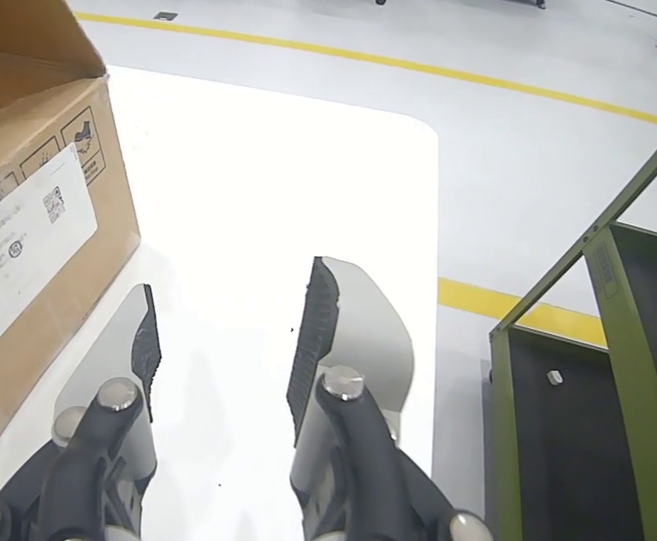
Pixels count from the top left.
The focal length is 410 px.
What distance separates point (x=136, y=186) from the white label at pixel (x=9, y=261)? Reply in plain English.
approx 23.5 centimeters
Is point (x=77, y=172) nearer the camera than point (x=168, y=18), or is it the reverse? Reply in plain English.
Looks like point (x=77, y=172).
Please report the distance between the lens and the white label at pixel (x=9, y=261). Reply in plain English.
I'd estimate 20.9 centimeters.
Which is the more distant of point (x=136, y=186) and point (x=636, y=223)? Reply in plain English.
Farther: point (x=636, y=223)
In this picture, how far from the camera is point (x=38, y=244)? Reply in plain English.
Around 23.0 centimeters.
